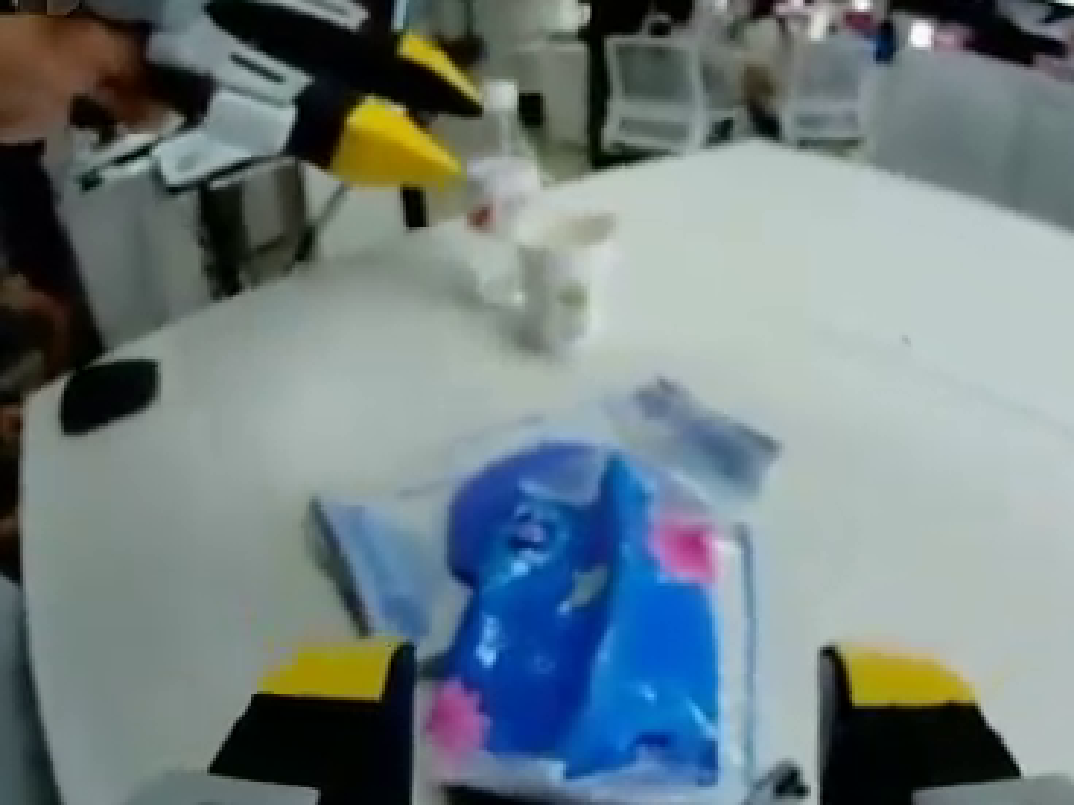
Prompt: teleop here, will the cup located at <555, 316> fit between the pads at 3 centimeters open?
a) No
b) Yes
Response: a

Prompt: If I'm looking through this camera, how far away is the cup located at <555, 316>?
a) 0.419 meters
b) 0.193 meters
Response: a

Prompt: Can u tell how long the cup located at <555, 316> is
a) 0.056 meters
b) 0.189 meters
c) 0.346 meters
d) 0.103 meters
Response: d

